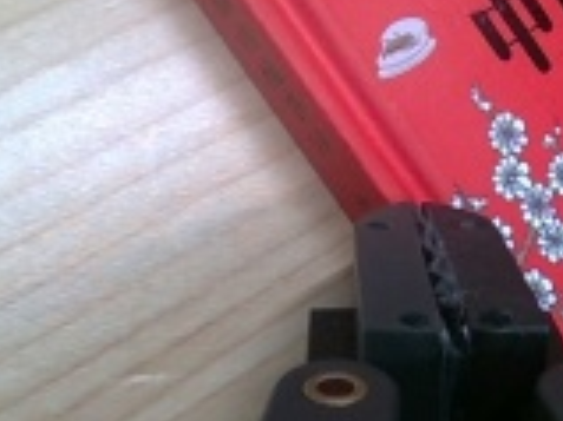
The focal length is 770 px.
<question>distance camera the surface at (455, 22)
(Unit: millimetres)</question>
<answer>About 119 millimetres from the camera.</answer>
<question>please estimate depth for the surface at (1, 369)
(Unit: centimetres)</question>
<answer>9.3 centimetres.</answer>
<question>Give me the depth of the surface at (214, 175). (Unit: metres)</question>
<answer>0.110 metres from the camera.</answer>
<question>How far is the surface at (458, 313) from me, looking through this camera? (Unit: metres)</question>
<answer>It's 0.076 metres away.</answer>
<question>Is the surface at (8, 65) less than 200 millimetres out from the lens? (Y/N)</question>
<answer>Y</answer>
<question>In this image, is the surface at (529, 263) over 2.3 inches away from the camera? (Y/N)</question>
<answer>Y</answer>
